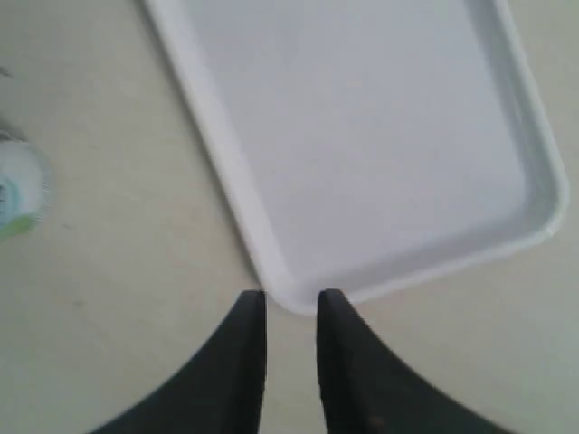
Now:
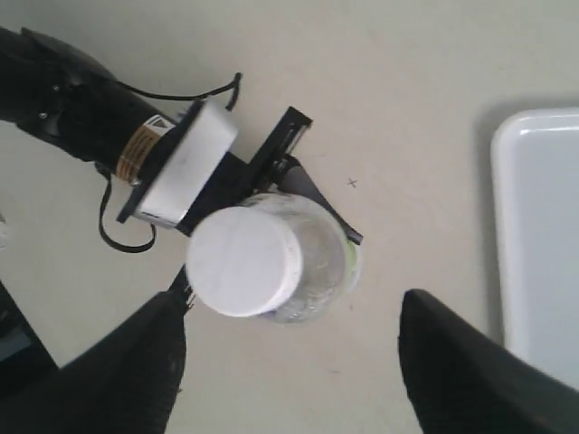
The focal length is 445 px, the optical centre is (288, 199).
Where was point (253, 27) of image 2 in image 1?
out of view
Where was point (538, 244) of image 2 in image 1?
[244, 79]
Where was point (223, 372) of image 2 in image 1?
out of view
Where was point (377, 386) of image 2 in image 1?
[130, 301]
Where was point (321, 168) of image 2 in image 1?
out of view
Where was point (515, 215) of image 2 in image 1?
[210, 54]
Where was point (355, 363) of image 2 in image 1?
[97, 286]
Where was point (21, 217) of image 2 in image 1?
out of view
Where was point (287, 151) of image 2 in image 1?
out of view
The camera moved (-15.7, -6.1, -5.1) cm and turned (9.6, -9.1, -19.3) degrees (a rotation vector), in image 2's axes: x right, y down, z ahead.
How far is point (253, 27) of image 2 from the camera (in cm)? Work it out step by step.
In image 1: out of view, so can't triangulate
Estimated depth ≈ 42.6 cm
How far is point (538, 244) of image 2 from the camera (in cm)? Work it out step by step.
In image 1: (244, 79)
Lens distortion: small
Without the rotation = (244, 79) rotated by (-9.6, 9.1, 19.3) degrees = (343, 159)
Shift in x = 343 − 538 = -195 px
Pixels from centre = 343 − 288 = 55 px
Depth = (focal length × move right − pixels from centre × move ahead) / shift = (445 × (-15.7) − 55 × (-5.1)) / (-195) = (-6986.5 − (-280.5)) / (-195) = -6706 / (-195) = 34.4 cm
